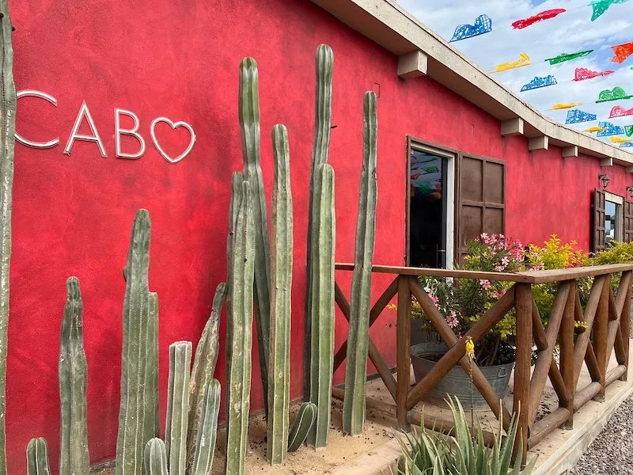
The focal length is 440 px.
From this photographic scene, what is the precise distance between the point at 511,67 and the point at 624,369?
3.65 metres

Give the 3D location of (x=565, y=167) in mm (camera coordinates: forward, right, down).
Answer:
(7730, 4336, -1220)

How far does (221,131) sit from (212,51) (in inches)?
19.1

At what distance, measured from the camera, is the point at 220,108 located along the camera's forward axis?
2.81m

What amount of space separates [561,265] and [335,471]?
255 cm

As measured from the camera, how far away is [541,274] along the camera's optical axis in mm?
2385

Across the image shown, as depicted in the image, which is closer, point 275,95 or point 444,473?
point 444,473

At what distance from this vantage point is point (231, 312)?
7.30 feet

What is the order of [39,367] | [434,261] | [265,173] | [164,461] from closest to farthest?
[164,461]
[39,367]
[265,173]
[434,261]

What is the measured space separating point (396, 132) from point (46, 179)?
3030 millimetres

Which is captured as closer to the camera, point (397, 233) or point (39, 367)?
point (39, 367)

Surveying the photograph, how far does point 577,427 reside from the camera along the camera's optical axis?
2.88m

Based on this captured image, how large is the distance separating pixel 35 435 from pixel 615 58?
7124 millimetres

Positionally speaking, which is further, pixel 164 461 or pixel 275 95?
pixel 275 95

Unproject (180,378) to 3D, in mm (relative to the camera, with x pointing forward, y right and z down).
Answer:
(1824, -561, 581)

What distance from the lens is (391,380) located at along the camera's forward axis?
2.96m

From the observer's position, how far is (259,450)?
97.1 inches

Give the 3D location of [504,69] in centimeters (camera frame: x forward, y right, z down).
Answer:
(551, 233, -209)

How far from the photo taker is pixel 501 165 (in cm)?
579

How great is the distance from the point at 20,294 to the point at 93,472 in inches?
38.4

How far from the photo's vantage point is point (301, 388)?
328cm

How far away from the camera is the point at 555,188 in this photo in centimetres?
734

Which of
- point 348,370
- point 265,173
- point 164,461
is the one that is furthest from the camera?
point 265,173
